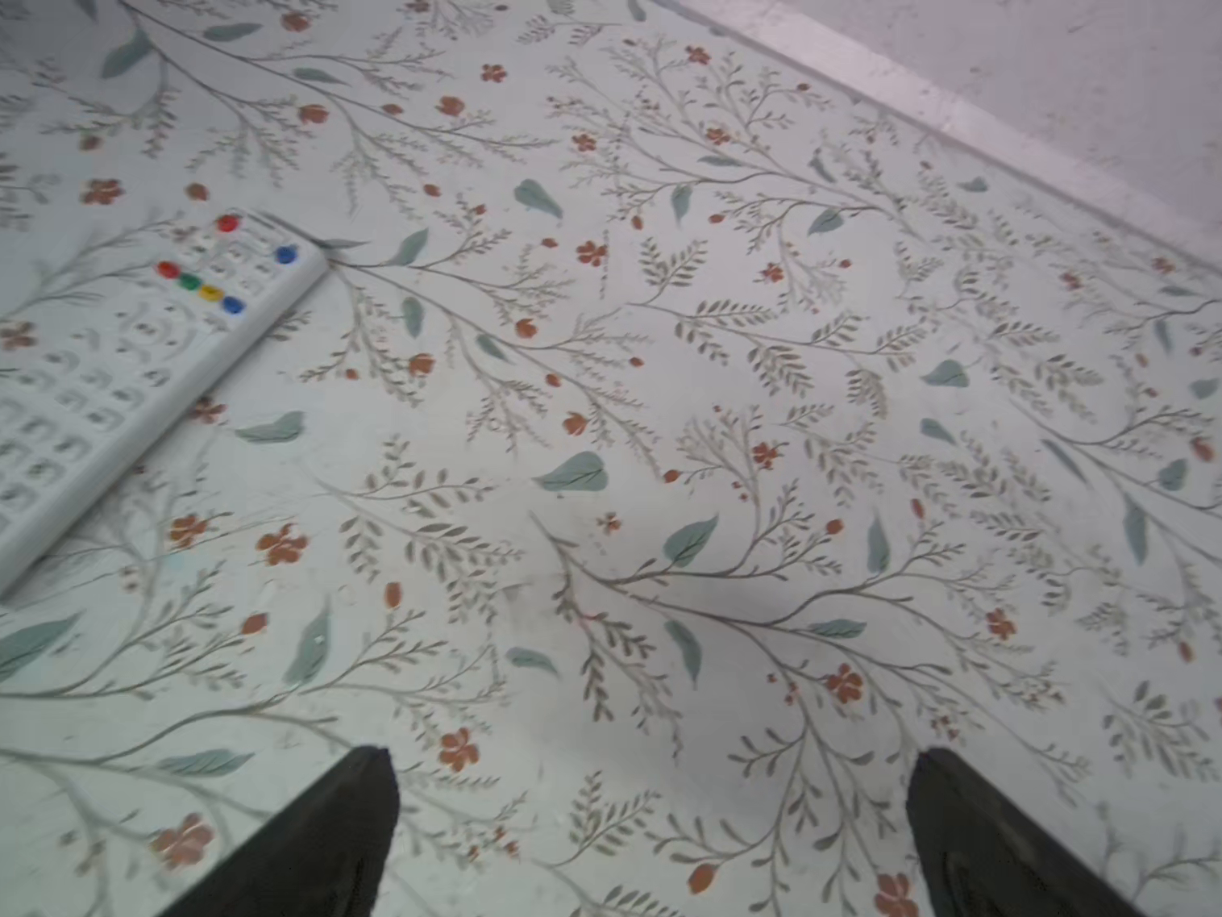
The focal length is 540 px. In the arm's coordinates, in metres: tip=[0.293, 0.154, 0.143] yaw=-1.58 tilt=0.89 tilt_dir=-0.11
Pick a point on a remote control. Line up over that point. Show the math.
Remote control: at (79, 393)
Spot straight below the gripper: (611, 753)
Error right in the picture ~ -0.214 m
Error up in the picture ~ 0.122 m
Picture right, in the arm's axes = (cos(yaw), sin(yaw)) = (cos(-1.58), sin(-1.58)) = (-0.009, -1.000)
Picture up, in the arm's axes = (-sin(yaw), cos(yaw)) = (1.000, -0.009)
Move = error right * picture right + error up * picture up = -0.214 * (-0.009, -1.000) + 0.122 * (1.000, -0.009) = (0.124, 0.213) m
New position = tip + move = (0.293, 0.154) + (0.124, 0.213) = (0.417, 0.367) m
Length of the move = sqrt(0.124**2 + 0.213**2) = 0.246 m
Lined up before moving (within 0.02 m)? 0.246 >= 0.02, so no
